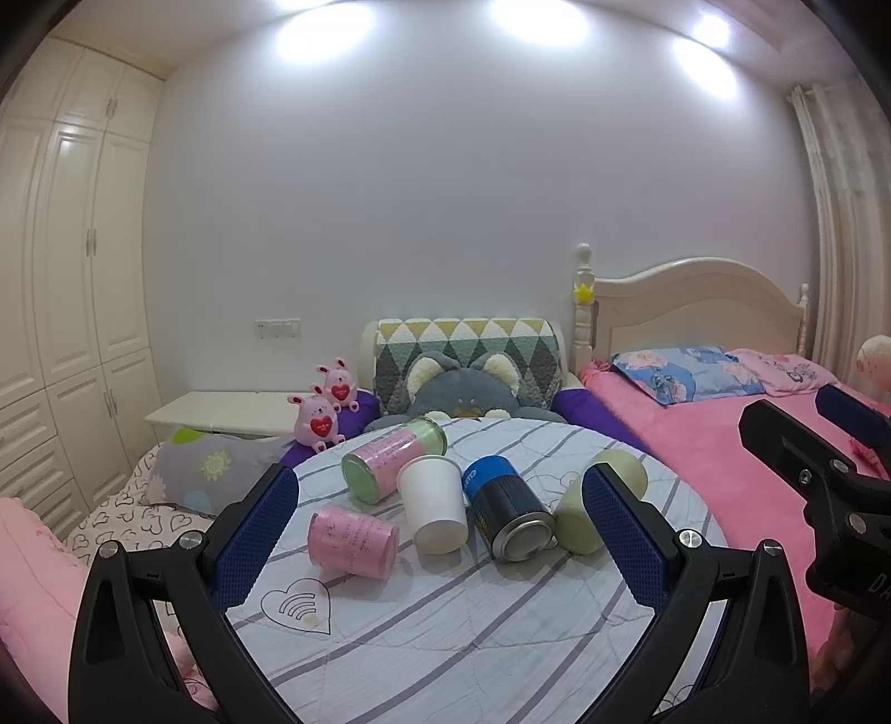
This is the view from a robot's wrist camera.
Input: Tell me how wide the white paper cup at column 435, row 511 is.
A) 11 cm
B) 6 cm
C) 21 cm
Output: B
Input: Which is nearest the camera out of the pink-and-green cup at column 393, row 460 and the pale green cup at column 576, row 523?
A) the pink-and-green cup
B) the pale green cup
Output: B
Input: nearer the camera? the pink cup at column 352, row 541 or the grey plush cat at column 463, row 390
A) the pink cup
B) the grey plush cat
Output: A
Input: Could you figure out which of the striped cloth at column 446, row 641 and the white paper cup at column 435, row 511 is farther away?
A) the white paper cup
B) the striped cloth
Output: A
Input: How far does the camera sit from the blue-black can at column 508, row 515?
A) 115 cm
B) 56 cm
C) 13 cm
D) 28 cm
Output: D
